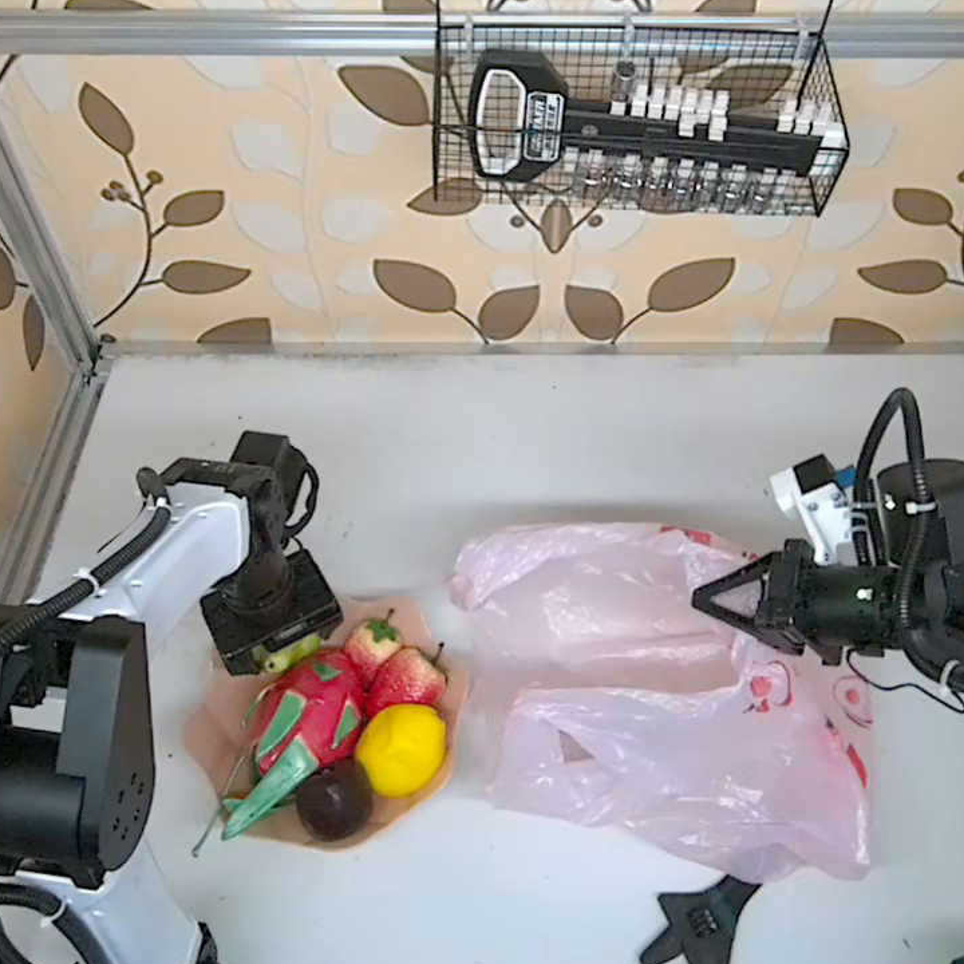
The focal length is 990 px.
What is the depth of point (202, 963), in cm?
67.8
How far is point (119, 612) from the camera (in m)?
0.52
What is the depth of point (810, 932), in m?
0.81
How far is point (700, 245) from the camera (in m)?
1.14
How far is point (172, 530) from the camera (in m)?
0.61
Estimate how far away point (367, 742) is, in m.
0.84
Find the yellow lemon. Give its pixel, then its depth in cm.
(400, 750), 82.6 cm
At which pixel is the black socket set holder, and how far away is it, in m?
(525, 123), 0.856 m
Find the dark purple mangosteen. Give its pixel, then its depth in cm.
(334, 801), 78.4 cm
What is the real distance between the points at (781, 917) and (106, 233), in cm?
98.4
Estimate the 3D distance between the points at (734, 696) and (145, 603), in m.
0.41
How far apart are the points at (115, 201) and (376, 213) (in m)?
0.29
